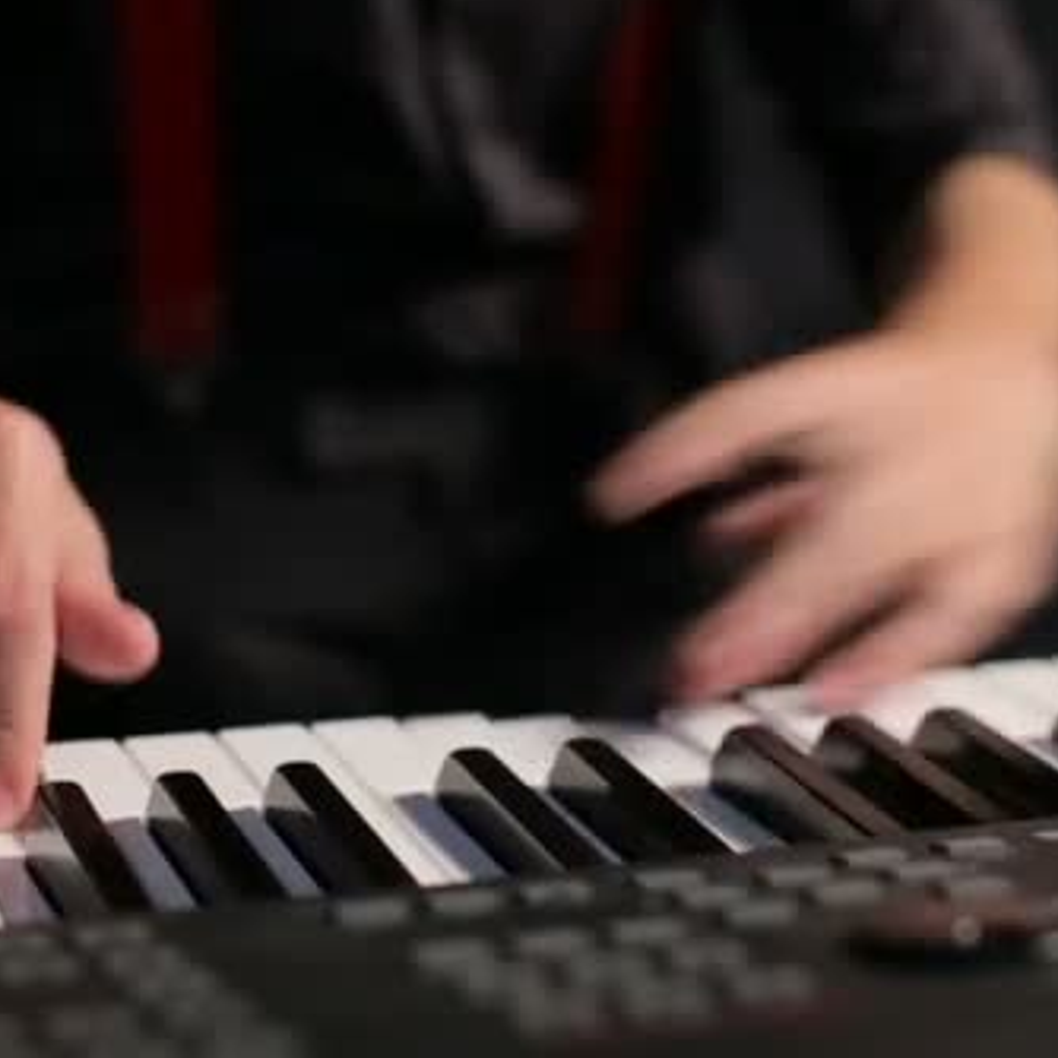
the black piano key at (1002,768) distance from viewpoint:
1.2 m.
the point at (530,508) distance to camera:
1.8 m.
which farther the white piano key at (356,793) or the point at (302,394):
The point at (302,394).
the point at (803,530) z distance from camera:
1.4 m.
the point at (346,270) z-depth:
1.7 m.
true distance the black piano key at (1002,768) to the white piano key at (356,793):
0.2 m.
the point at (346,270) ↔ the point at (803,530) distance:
0.4 m.
